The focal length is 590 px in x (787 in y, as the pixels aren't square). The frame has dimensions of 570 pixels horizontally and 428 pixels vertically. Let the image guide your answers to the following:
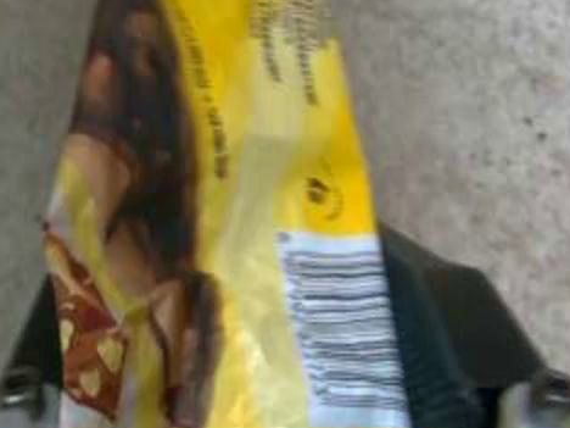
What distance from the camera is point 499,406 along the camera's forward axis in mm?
90

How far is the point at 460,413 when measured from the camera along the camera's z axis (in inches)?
3.53

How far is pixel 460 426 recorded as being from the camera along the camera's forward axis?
90mm

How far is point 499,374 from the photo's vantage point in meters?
0.091
